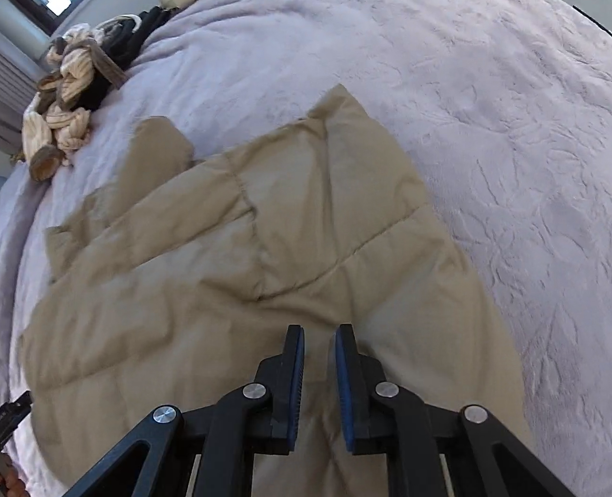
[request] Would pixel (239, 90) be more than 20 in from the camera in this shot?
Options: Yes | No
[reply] No
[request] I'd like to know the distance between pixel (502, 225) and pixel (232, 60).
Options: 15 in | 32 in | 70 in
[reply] 15 in
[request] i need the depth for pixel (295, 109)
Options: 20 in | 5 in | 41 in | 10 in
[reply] 10 in
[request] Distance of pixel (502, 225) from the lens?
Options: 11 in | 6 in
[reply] 6 in
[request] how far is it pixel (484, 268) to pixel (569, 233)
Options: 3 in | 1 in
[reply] 3 in
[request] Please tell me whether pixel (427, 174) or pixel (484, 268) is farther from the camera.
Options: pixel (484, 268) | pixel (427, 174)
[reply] pixel (427, 174)
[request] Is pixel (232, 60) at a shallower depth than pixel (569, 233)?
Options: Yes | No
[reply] No
